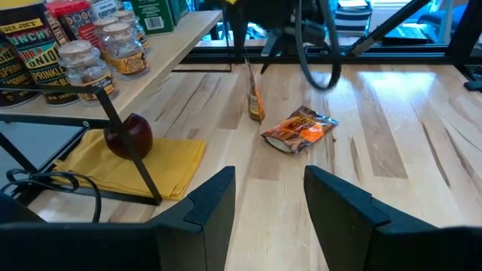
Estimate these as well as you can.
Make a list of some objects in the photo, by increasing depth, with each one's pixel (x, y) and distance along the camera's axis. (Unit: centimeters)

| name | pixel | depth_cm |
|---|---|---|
| black cylindrical can | [26, 28] | 21.1 |
| glass spice jar | [83, 65] | 23.6 |
| glass spice jar | [125, 52] | 28.8 |
| red lidded container | [77, 18] | 29.4 |
| glass spice jar | [99, 24] | 29.7 |
| glass spice jar | [129, 17] | 32.4 |
| dark red apple | [139, 131] | 37.2 |
| yellow cloth | [172, 164] | 38.5 |
| orange snack bag | [305, 126] | 41.4 |
| green box | [155, 16] | 42.3 |
| orange snack bag | [256, 111] | 45.4 |

